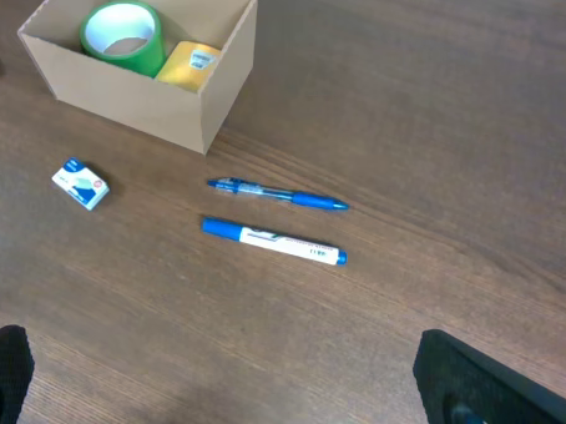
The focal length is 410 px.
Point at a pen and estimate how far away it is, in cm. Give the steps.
Location: (321, 253)
Edge pixels: (202, 224), (346, 259)
Size in pixels = sqrt((346 - 202)**2 + (259 - 224)**2) = 148 px
Actual size ~ 14.0 cm
Distance = focal length * actual size / size in pixels = 410 * 14.0 / 148 = 38.8 cm
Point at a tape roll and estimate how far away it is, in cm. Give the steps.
Location: (121, 26)
Edge pixels: (86, 19), (163, 45)
Size in pixels = sqrt((163 - 86)**2 + (45 - 19)**2) = 81 px
Actual size ~ 9.3 cm
Distance = focal length * actual size / size in pixels = 410 * 9.3 / 81 = 47.1 cm
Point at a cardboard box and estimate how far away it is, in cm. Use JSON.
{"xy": [205, 5], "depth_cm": 43.0}
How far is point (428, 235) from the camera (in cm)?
39.8
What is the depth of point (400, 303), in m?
0.371
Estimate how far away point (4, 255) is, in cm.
39.6
